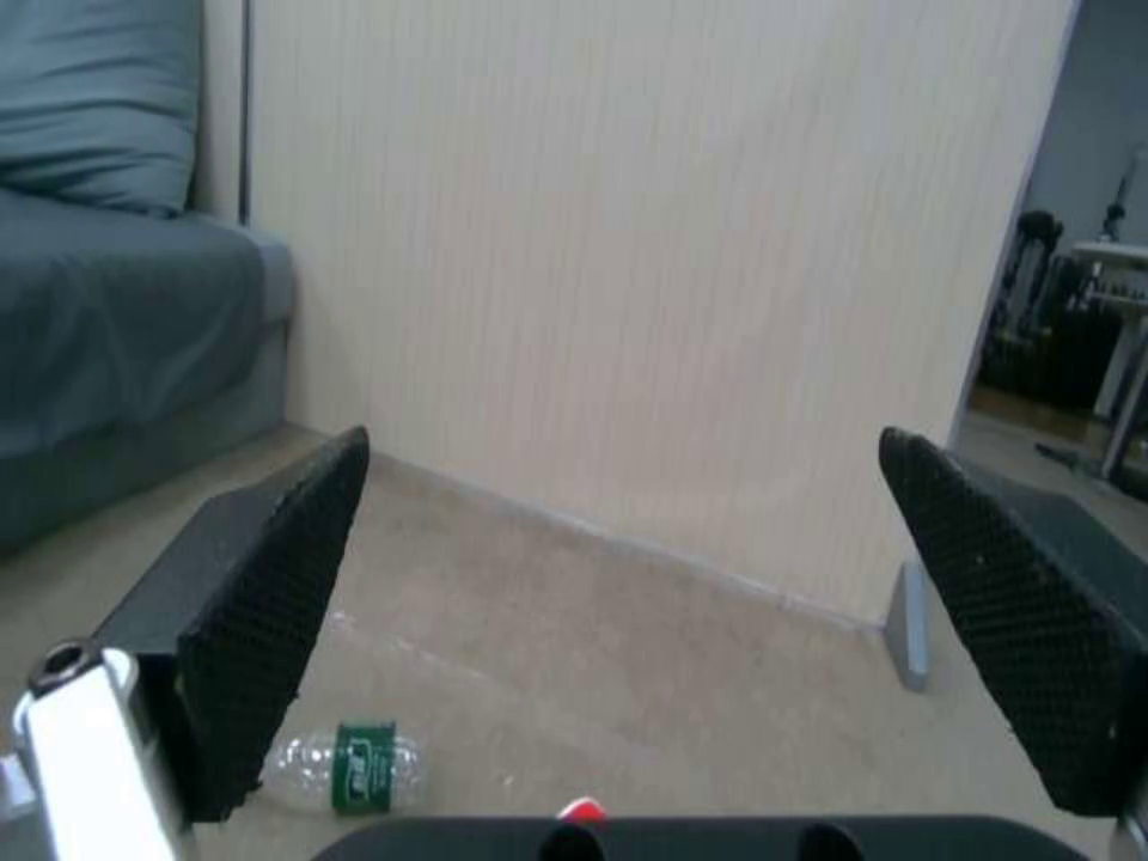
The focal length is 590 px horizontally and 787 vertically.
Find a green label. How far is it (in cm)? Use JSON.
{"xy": [365, 749], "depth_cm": 54.6}
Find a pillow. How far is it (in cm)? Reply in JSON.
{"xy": [97, 73], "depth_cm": 98.0}
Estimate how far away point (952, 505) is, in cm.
10.0
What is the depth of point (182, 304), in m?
0.890
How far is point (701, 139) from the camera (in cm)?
96.5
